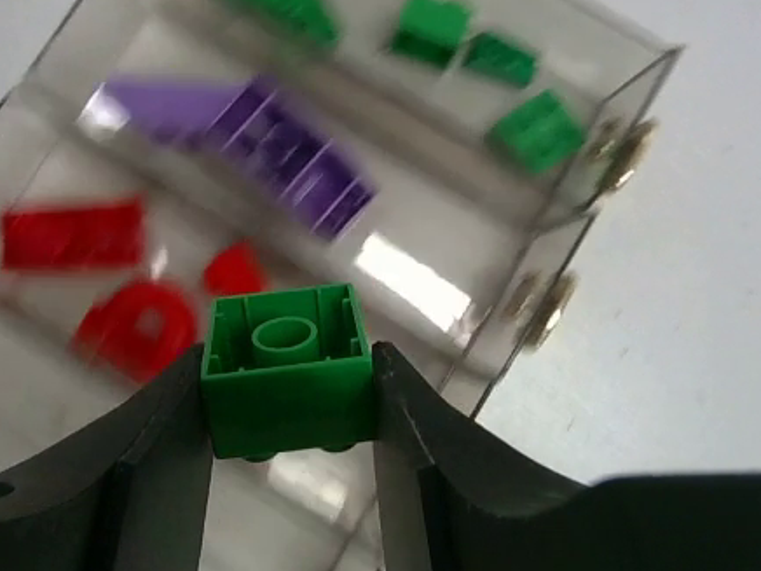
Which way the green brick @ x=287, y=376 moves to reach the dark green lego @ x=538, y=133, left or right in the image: right.
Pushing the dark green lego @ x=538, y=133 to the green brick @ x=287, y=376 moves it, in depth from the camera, closer
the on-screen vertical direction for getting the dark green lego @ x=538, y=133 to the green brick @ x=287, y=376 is down
